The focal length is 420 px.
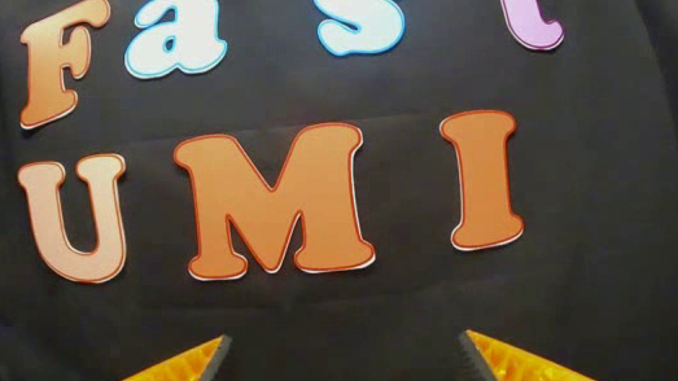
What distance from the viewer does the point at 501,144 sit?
810mm

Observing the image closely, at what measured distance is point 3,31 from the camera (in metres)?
0.767

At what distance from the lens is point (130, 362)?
754 millimetres

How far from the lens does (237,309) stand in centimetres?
76.0

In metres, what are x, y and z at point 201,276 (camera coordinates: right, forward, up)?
(-0.258, 0.757, -0.188)

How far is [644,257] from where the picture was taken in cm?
81.1

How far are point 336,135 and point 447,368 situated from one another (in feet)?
1.897

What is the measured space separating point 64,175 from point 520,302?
3.266ft

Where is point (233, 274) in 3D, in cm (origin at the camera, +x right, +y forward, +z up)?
(-19.4, 76.0, -18.0)

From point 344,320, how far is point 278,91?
51.6 centimetres

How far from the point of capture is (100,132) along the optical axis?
77.0cm

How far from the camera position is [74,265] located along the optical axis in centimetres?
75.3

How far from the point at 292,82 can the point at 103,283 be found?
1.990 feet

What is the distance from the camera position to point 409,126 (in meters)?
0.799

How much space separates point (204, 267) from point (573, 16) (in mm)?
1073

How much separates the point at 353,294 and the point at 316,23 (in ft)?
2.032

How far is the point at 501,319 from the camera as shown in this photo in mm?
786

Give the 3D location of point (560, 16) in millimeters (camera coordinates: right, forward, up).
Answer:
(546, 856, 482)
